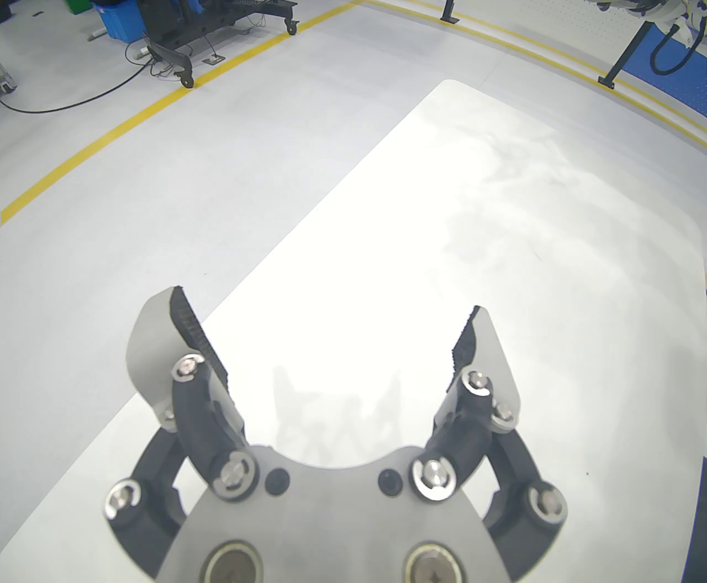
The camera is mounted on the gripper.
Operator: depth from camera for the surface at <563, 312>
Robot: ~33.0 cm
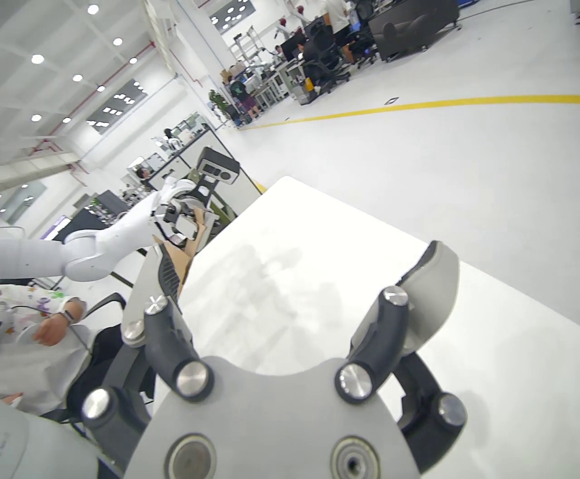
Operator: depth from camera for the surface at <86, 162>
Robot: ~475.3 cm
